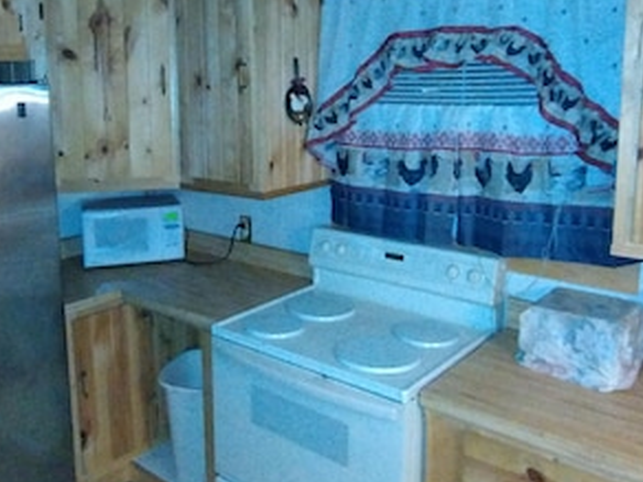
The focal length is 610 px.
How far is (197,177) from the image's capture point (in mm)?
2437

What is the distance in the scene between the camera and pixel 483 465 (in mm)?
1667

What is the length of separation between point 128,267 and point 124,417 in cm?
63

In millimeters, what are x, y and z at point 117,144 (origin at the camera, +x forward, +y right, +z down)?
(2372, -830, -396)

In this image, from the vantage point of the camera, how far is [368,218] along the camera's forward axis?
7.58 feet

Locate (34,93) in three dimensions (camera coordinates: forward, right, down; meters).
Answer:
(1.77, -0.89, -0.46)

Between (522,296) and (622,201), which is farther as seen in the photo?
(522,296)

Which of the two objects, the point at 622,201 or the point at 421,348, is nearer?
the point at 622,201

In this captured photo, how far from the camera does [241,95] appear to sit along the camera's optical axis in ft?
7.17

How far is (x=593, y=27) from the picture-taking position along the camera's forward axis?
1.76 m

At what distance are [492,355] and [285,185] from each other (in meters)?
0.92

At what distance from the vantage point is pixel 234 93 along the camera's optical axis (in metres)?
2.20

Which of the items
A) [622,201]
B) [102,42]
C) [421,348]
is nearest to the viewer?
[622,201]

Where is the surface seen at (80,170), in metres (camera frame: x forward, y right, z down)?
(2.37, -0.98, -0.29)

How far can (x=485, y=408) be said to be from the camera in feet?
5.31

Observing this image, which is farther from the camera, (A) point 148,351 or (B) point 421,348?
(A) point 148,351

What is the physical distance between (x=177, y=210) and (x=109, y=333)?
640 millimetres

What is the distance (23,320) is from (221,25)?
1.24m

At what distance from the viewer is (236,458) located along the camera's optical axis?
2088 millimetres

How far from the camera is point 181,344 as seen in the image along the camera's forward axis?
273 centimetres

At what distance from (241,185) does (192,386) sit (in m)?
0.83

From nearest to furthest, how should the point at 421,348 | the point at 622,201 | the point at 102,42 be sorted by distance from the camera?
the point at 622,201 < the point at 421,348 < the point at 102,42

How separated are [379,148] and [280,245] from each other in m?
0.71
